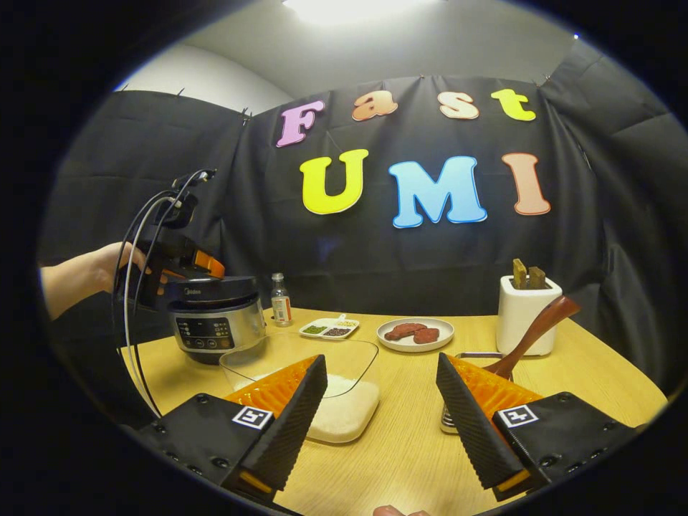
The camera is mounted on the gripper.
depth of point (398, 234)
Use centimeters. Return JSON.
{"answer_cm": 84.2}
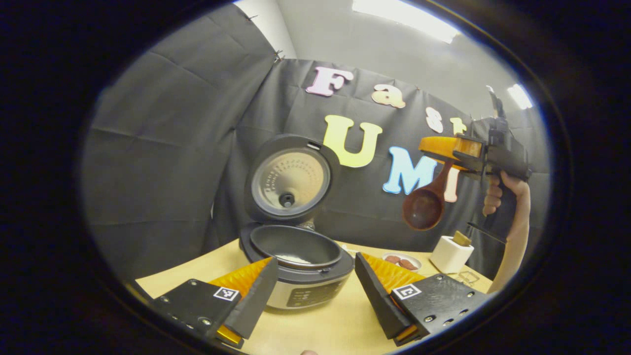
depth of point (322, 230)
Use centimeters. Return JSON.
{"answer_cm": 89.0}
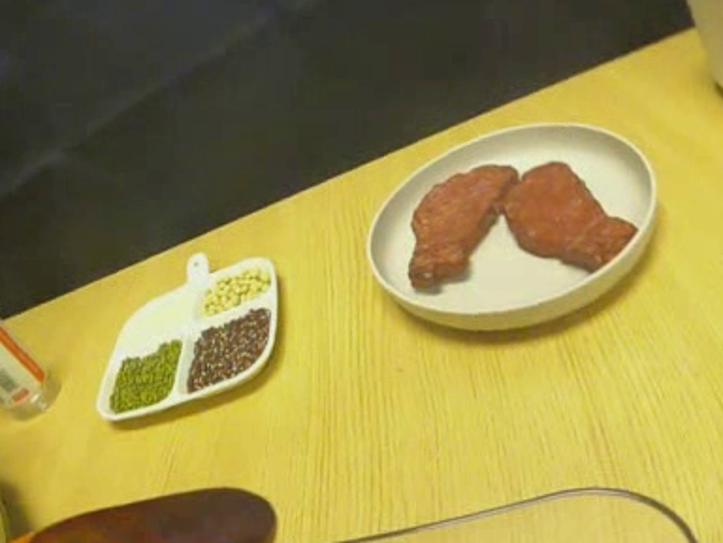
depth of point (128, 349)
Use centimeters. Return JSON.
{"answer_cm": 52.0}
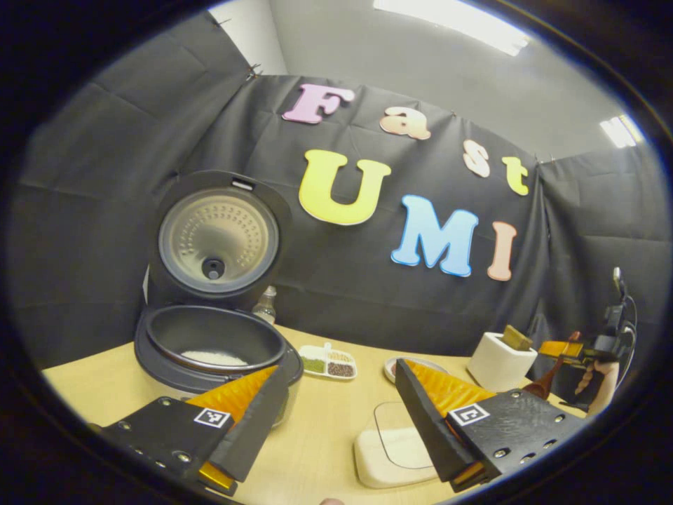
depth of point (413, 137)
Use centimeters. Return JSON.
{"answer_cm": 89.5}
